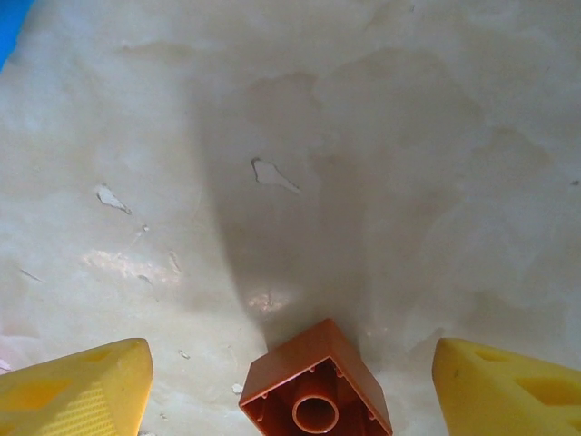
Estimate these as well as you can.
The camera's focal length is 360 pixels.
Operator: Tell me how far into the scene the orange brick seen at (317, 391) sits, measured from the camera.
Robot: About 4.0 in
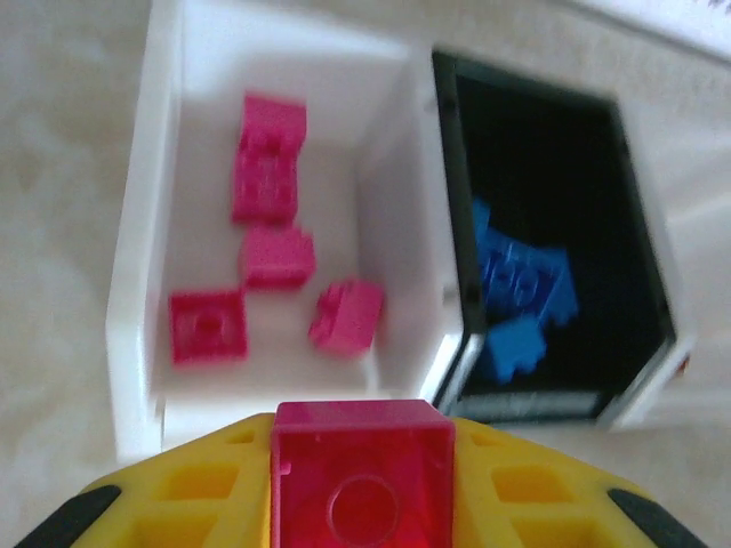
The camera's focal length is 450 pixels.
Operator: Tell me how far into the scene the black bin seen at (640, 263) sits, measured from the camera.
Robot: About 8.8 in
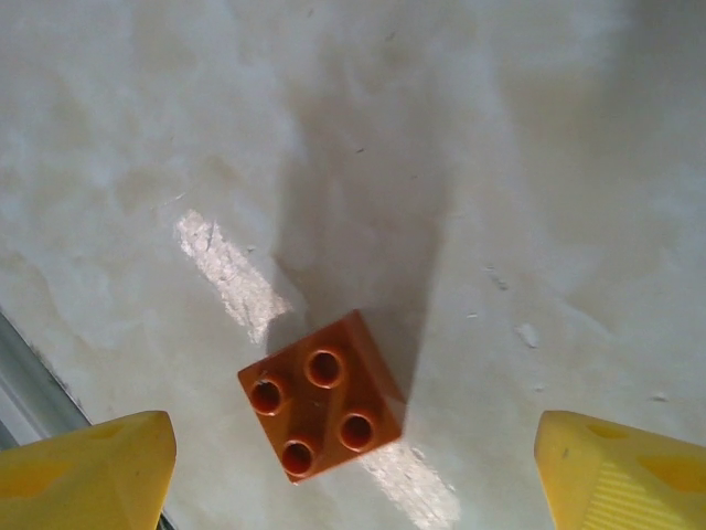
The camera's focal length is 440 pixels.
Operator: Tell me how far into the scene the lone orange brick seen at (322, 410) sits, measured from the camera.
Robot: About 4.1 in
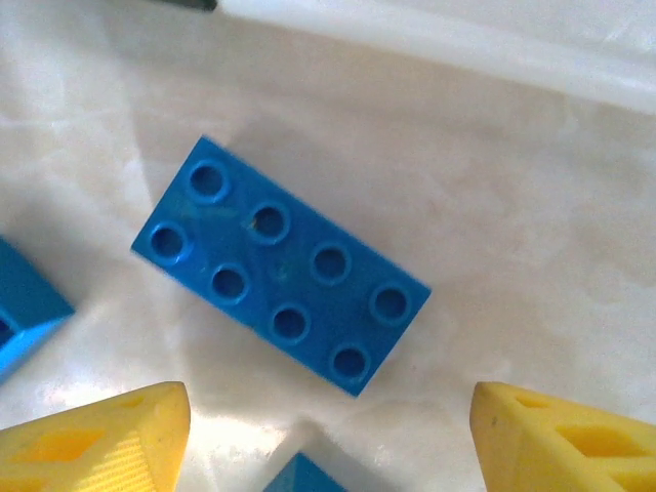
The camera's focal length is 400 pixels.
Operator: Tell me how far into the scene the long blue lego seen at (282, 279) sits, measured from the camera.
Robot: About 3.6 in
